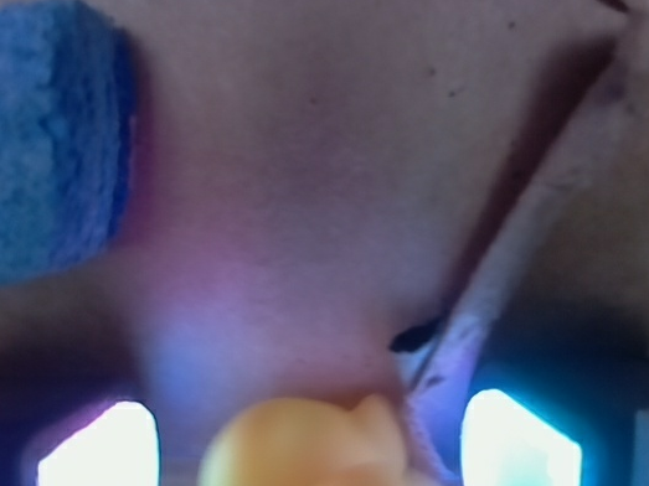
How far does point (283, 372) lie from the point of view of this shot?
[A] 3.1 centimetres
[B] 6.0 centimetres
[B]
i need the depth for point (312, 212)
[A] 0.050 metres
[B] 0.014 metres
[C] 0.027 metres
[A]
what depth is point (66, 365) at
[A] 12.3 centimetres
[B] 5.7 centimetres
[B]
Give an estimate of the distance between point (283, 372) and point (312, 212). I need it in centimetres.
2.5 centimetres.
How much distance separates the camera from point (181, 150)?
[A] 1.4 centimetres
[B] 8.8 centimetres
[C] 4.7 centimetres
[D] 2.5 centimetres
[C]
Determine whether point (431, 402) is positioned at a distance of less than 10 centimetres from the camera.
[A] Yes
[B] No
[A]
